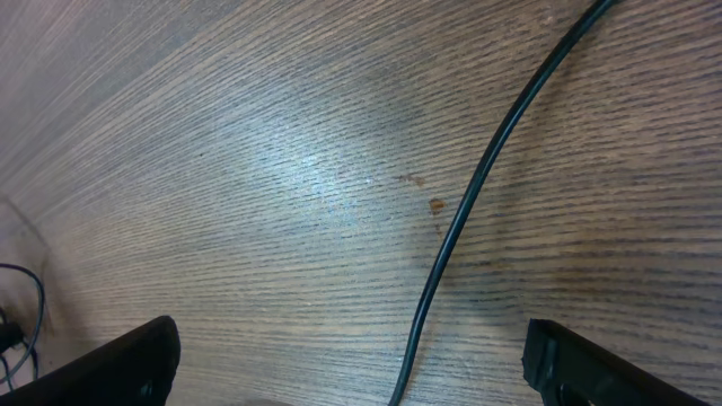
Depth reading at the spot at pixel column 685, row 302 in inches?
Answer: ~3.7 inches
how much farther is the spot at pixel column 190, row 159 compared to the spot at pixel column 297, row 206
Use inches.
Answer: ~1.3 inches
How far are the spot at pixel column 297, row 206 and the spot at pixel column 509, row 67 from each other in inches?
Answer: ~3.8 inches
